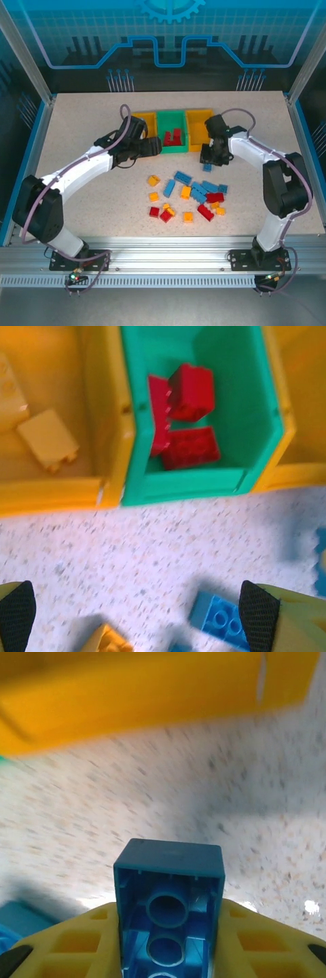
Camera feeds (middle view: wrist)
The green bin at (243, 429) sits 0.195 m from the gripper's fingertips.
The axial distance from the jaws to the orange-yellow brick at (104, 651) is 0.062 m.
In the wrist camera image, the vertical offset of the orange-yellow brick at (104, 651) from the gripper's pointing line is 0.121 m down.
